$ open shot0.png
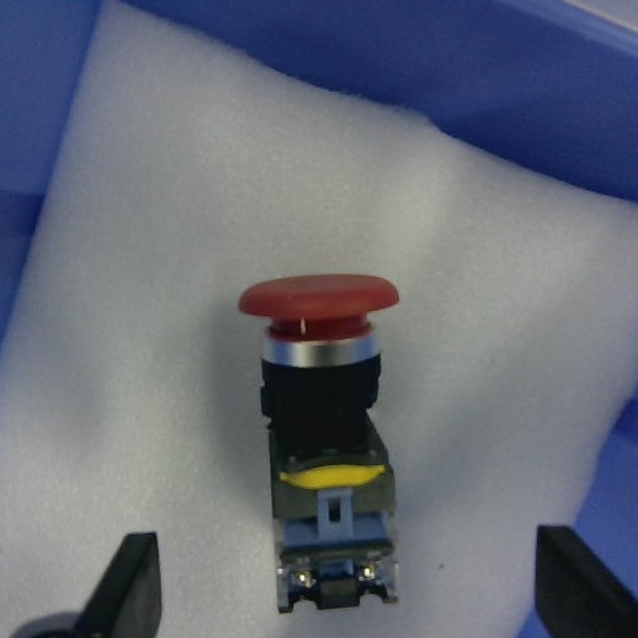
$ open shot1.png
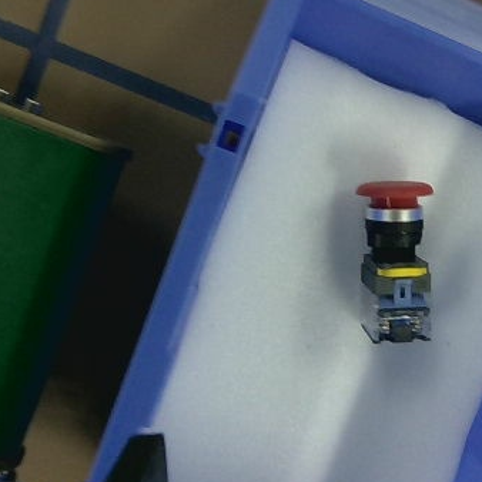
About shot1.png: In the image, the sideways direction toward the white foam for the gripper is left.
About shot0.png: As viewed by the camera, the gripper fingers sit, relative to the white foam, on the right.
